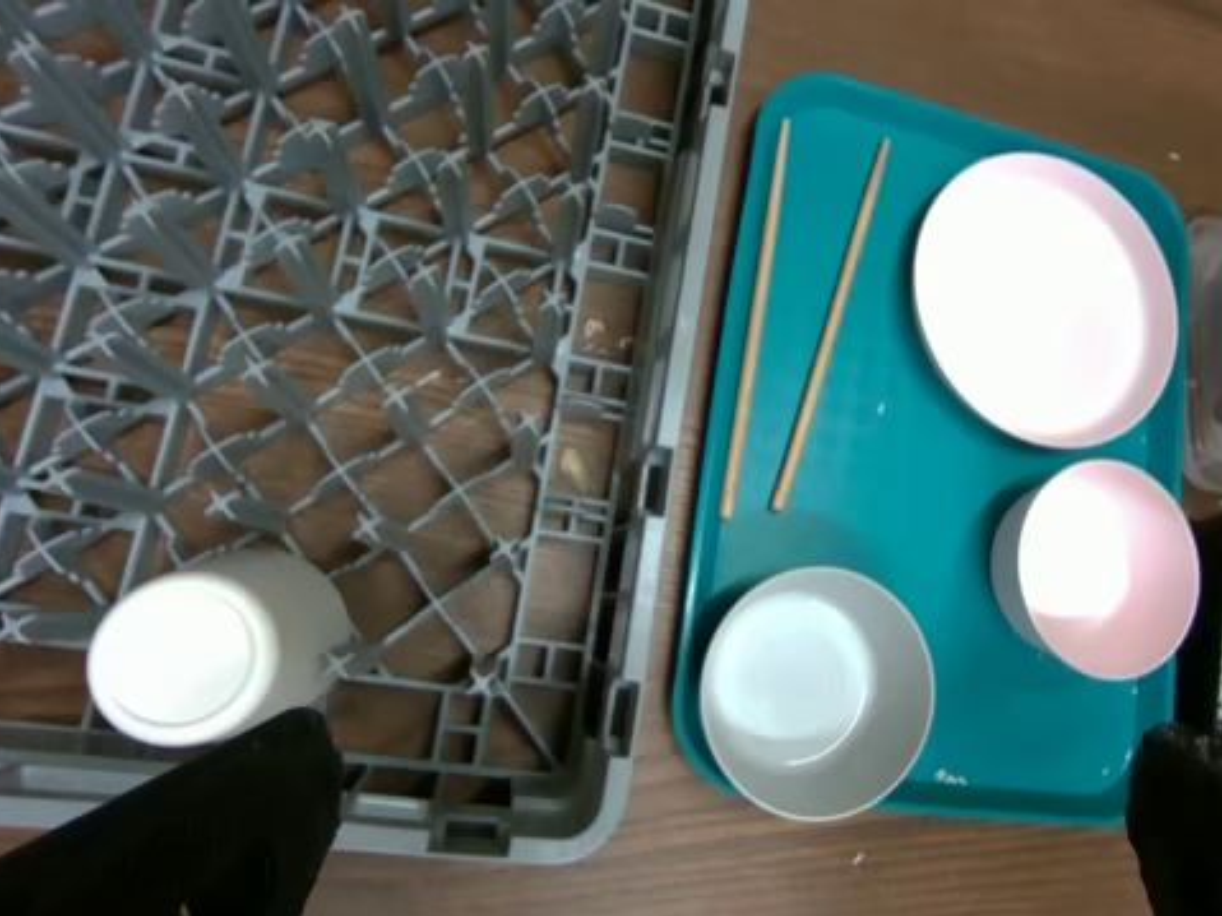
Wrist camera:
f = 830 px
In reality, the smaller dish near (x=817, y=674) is 4.6 in wide.
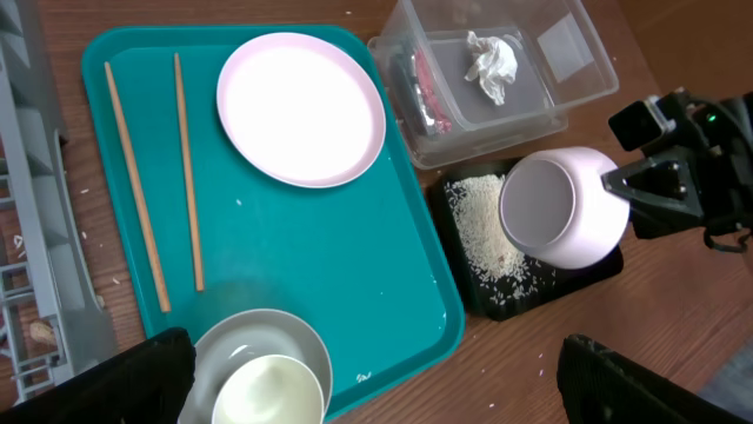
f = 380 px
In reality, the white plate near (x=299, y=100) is 7.3 in wide.
